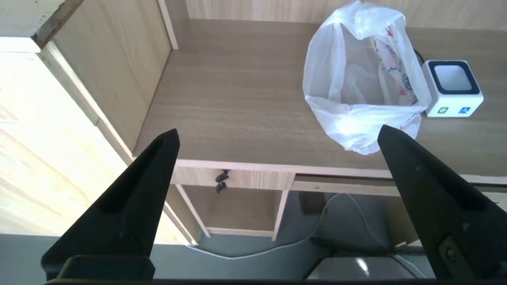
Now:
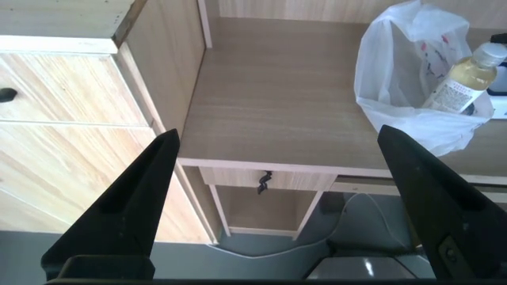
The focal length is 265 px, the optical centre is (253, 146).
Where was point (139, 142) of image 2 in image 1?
[89, 141]
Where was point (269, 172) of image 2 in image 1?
[226, 171]
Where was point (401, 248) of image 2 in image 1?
[381, 248]
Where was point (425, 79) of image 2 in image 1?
[382, 75]
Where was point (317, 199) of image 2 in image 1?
[284, 198]
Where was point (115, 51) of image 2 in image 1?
[38, 50]
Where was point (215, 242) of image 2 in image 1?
[194, 243]
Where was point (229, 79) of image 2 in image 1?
[192, 80]
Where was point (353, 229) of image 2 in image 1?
[333, 229]
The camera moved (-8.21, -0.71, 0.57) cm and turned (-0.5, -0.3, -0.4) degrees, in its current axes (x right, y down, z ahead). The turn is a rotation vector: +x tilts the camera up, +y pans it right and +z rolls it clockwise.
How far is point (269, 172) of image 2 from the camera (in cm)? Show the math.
Same point in image 1: (226, 171)
Lens distortion: small
With the camera's turn undone = (226, 171) rotated by (0.5, 0.3, 0.4) degrees = (227, 168)
Disparity in x = 227 - 269 = -42 px
Pixels from centre = 227 - 253 = -26 px
Depth = (focal length · move right - pixels from centre · move ahead) / disparity = (265 · (-8.21) - (-26) · 0.57) / (-42) = (-2175.65 - (-14.82)) / (-42) = -2160.83 / (-42) = 51.4 cm
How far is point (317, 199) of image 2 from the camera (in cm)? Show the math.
Same point in image 1: (284, 198)
Lens distortion: small
With the camera's turn undone = (284, 198) rotated by (0.5, 0.3, 0.4) degrees = (285, 196)
Disparity in x = 285 - 317 = -32 px
Pixels from centre = 285 - 253 = 32 px
Depth = (focal length · move right - pixels from centre · move ahead) / disparity = (265 · (-8.21) - 32 · 0.57) / (-32) = (-2175.65 - 18.24) / (-32) = -2193.89 / (-32) = 68.6 cm
